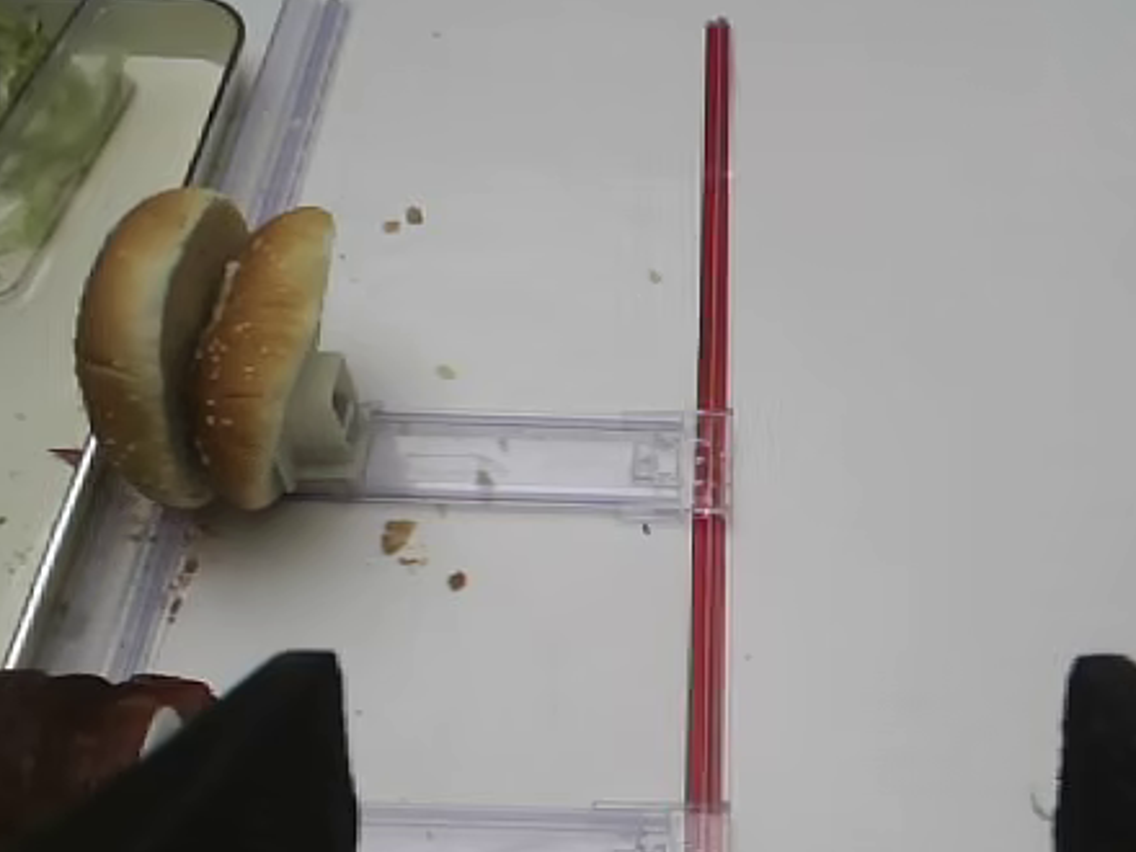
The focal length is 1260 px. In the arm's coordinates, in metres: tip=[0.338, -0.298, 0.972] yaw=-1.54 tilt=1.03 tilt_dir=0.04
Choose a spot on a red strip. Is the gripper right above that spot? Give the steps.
Red strip: pixel (708, 688)
Going straight down, the gripper lands: below the picture
Offset right in the picture ≈ 0.002 m
Offset up in the picture ≈ 0.106 m
Picture right, in the arm's axes = (cos(yaw), sin(yaw)) = (cos(-1.54), sin(-1.54)) = (0.031, -1.000)
Picture up, in the arm's axes = (-sin(yaw), cos(yaw)) = (1.000, 0.031)
Move = offset right × picture right + offset up × picture up = 0.002 × (0.031, -1.000) + 0.106 × (1.000, 0.031) = (0.106, 0.001) m
Goal = tip + move = (0.338, -0.298) + (0.106, 0.001) = (0.444, -0.297) m
Distance to move = √(0.106² + 0.001²) = 0.106 m
Lined up (within 0.02 m)? 0.106 ≥ 0.02, so no
